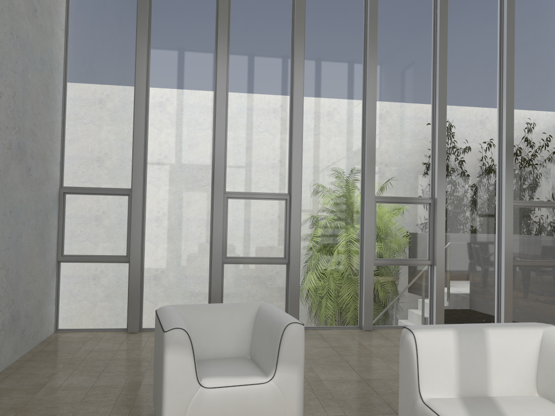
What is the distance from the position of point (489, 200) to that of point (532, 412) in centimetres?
426

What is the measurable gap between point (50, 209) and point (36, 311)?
106cm

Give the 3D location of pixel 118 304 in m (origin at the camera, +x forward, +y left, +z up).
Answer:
(5.48, 1.81, -1.10)

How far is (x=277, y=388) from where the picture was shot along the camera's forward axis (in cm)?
276

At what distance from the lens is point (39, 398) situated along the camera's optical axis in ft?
11.1

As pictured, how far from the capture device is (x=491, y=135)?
6199 millimetres

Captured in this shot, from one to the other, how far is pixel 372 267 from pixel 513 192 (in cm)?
216

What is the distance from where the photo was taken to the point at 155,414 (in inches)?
113

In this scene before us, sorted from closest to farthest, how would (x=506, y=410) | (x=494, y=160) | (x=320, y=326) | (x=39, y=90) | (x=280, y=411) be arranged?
(x=506, y=410) < (x=280, y=411) < (x=39, y=90) < (x=320, y=326) < (x=494, y=160)

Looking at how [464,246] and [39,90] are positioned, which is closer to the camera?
[39,90]

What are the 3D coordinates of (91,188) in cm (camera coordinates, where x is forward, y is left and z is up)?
(547, 212, 22)

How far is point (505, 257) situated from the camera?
606 centimetres

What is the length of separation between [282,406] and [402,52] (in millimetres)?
4781

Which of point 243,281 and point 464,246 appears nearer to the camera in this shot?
point 243,281

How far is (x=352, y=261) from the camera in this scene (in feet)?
19.3

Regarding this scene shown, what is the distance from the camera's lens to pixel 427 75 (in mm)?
6092

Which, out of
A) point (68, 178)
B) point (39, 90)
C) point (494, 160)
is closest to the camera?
point (39, 90)

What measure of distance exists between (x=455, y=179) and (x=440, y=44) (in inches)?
66.8

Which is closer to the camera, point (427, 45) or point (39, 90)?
point (39, 90)

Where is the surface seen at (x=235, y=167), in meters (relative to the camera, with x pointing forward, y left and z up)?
(5.71, 0.50, 0.48)

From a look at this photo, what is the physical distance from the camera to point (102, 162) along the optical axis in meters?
5.50

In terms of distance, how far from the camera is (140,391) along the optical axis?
358cm

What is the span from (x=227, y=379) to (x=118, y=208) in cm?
331
